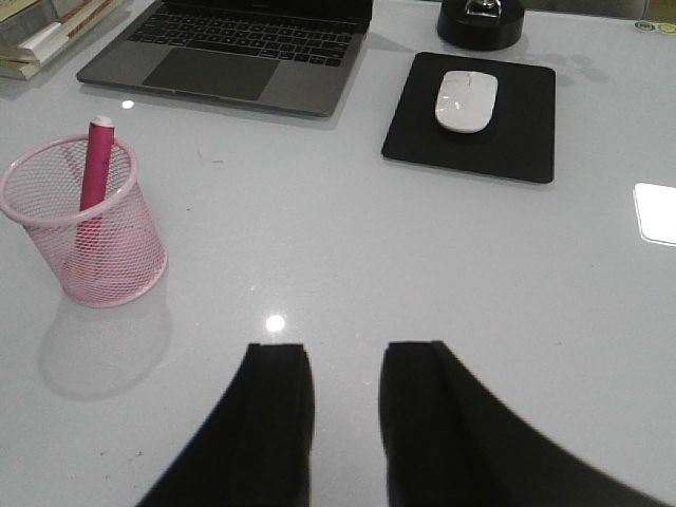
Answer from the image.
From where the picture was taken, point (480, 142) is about 528 mm away.
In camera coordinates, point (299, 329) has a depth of 387 mm.
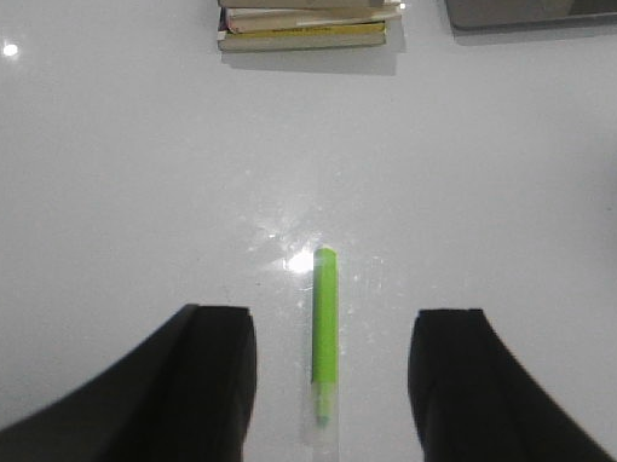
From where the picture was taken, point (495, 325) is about 384 mm away.
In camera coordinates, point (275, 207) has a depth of 449 mm.
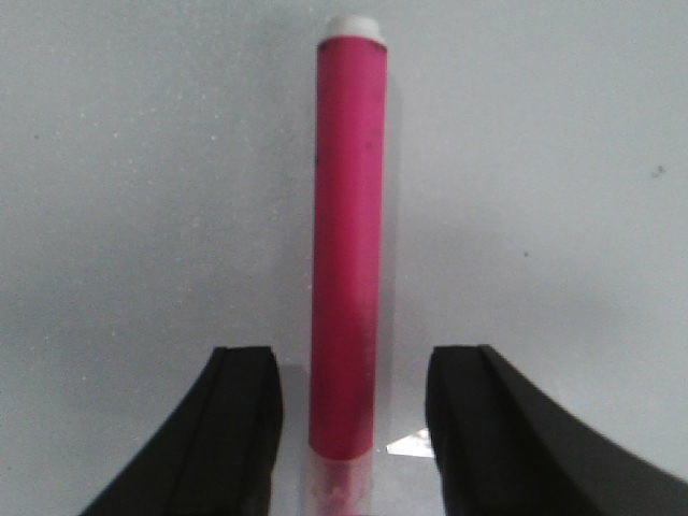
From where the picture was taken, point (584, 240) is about 128 mm away.
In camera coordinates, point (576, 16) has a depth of 124 mm.
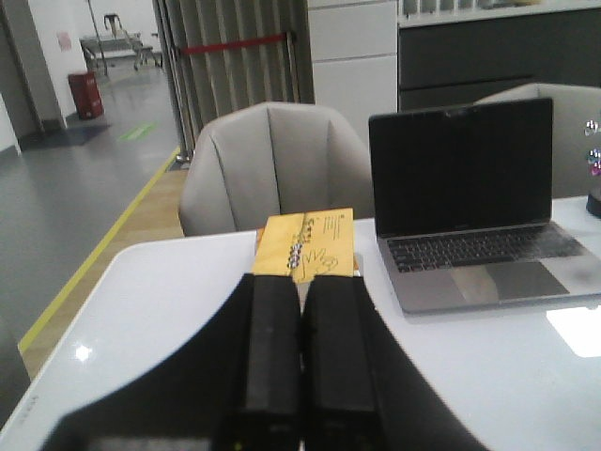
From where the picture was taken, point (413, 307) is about 615 mm away.
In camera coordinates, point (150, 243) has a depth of 884 mm.
